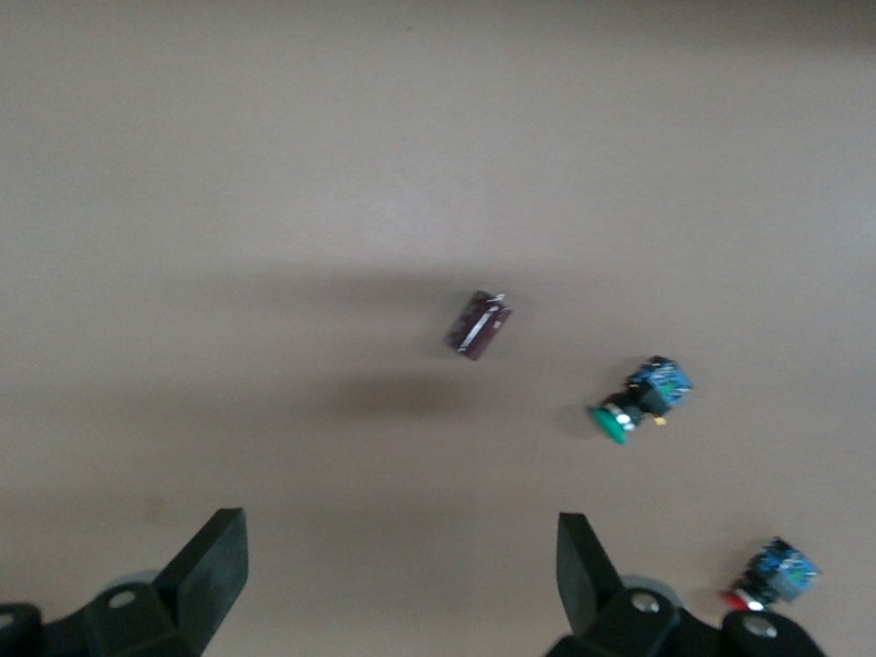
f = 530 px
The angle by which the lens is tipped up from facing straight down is 10 deg.
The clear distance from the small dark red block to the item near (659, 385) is 106 millimetres.
